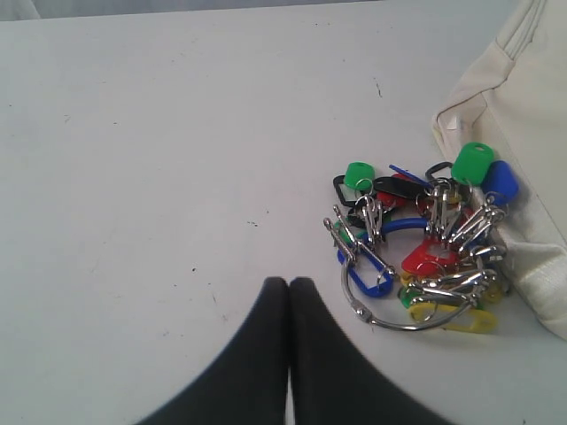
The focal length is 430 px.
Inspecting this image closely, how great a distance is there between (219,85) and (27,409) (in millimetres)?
355

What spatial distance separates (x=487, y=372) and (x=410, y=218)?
104 millimetres

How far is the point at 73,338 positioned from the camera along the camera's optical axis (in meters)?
0.260

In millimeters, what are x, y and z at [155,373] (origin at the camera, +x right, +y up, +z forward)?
(-70, -100, 243)

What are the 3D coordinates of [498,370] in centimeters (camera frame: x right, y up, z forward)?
(11.6, -9.6, 23.7)

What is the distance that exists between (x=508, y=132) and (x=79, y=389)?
326mm

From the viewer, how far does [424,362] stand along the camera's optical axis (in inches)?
9.52

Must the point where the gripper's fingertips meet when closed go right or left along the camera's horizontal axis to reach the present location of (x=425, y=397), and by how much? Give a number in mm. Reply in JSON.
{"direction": "right", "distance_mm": 73}

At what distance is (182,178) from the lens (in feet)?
1.215

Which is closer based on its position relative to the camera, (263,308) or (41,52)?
(263,308)

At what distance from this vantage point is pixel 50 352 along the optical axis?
254mm

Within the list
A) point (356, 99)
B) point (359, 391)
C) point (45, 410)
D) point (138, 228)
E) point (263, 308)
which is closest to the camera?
point (359, 391)

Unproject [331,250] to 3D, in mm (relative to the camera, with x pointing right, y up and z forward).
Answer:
(35, -40, 304)

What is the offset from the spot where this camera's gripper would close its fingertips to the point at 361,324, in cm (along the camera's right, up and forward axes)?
(4.5, -4.7, 14.1)

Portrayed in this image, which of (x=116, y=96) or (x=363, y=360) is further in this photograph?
(x=116, y=96)

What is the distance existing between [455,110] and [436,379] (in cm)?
23.1

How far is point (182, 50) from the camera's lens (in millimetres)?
561

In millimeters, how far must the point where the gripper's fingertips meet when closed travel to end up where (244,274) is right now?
176

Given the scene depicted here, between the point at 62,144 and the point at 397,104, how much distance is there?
32.8cm

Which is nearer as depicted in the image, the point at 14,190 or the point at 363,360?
the point at 363,360

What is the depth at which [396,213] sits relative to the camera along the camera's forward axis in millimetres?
323

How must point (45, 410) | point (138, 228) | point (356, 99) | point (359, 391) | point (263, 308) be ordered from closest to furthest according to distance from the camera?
point (359, 391) → point (263, 308) → point (45, 410) → point (138, 228) → point (356, 99)

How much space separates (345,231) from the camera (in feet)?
1.018

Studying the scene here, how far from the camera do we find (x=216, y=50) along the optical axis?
55.8cm

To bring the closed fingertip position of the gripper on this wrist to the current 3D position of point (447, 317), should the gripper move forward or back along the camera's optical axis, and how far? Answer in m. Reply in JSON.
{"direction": "forward", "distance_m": 0.126}

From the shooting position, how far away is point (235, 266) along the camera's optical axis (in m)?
0.296

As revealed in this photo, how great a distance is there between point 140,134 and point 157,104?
0.055 metres
